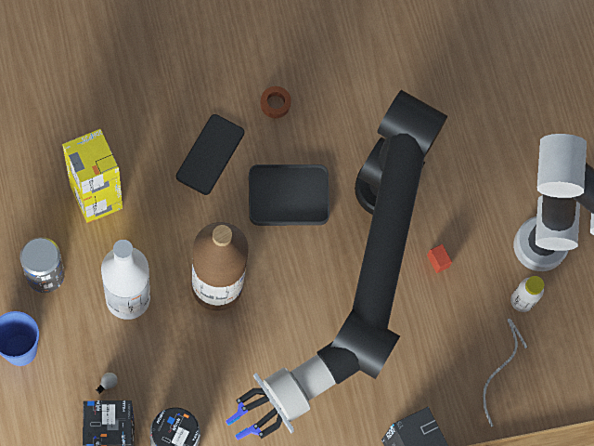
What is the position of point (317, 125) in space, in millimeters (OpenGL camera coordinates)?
(37, 173, -2951)

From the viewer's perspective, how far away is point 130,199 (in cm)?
288.6

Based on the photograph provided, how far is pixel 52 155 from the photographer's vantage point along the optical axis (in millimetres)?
2899

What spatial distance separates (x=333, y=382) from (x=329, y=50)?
697 millimetres

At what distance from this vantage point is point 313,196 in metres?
2.91

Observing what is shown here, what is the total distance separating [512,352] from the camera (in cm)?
285.1

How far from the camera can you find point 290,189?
2910mm

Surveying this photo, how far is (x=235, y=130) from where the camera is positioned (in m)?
2.93

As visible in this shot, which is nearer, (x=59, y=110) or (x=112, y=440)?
(x=112, y=440)

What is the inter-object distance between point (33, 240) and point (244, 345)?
1.316 ft

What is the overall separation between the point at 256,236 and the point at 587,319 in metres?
0.60

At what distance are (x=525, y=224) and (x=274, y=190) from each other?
44.4 cm

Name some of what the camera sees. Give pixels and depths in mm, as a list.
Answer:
- bottle [126, 281]: 2625 mm
- phone [210, 154]: 2912 mm

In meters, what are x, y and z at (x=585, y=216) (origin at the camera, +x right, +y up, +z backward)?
(0.512, 0.011, -2.937)

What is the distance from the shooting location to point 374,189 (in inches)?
112.61

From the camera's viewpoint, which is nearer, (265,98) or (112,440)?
(112,440)

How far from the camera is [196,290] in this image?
9.126ft

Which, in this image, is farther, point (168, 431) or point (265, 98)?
point (265, 98)
